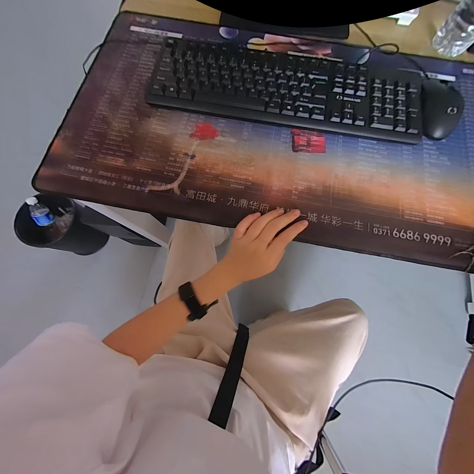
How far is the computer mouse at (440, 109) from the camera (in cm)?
32.1
